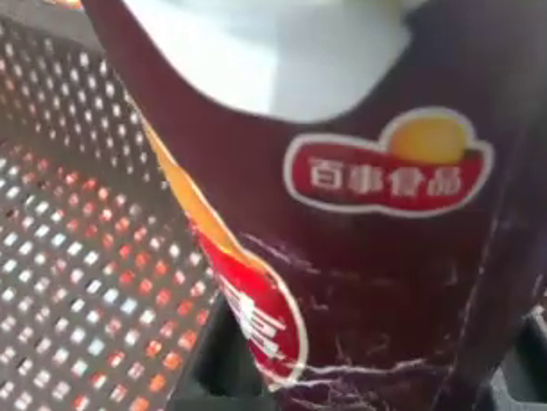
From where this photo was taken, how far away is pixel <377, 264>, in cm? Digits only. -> 5.2
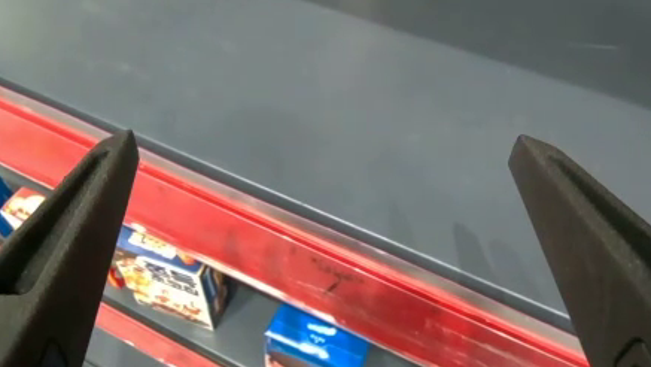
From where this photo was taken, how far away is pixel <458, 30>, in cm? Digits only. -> 33.0
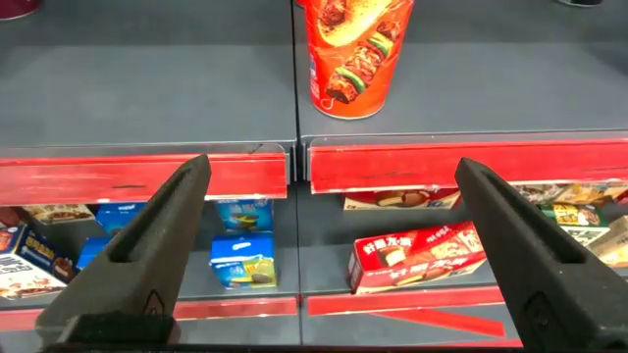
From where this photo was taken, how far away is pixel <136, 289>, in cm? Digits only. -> 7.0
